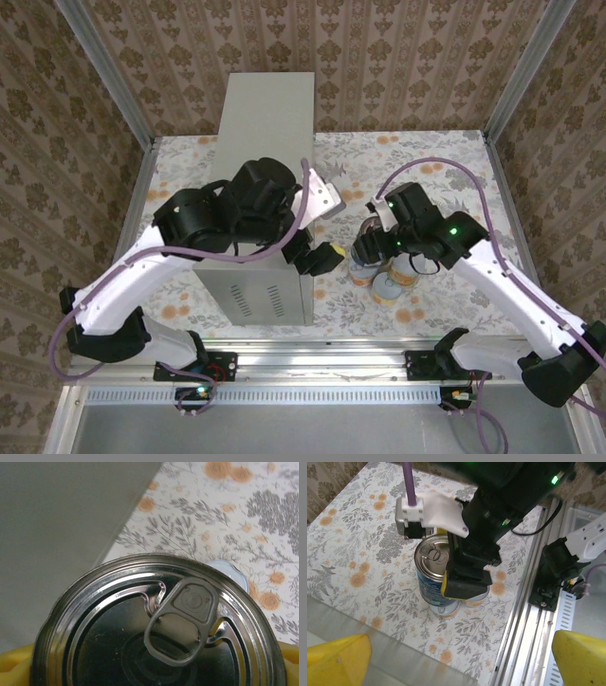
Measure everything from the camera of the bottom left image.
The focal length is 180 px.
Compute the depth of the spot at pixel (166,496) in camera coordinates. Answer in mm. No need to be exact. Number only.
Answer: 326
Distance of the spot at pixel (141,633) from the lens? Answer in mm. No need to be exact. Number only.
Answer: 64
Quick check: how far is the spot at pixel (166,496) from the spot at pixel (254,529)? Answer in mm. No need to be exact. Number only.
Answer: 161
